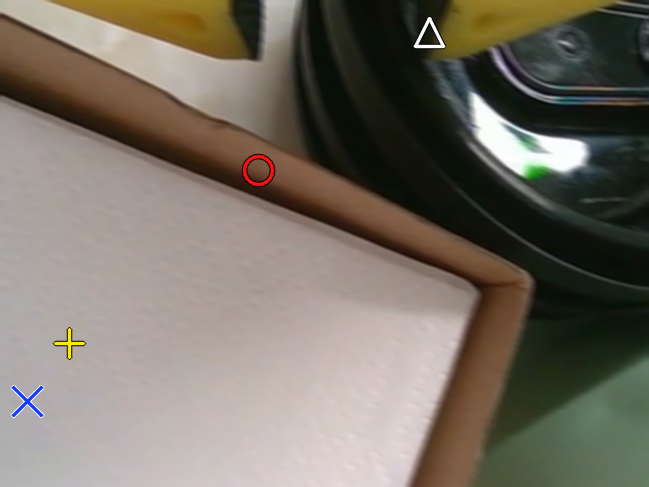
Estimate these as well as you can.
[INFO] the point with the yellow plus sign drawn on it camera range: 8.0cm
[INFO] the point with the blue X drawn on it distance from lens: 7.9cm
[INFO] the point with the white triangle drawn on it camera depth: 8.8cm
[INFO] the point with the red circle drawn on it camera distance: 8.2cm
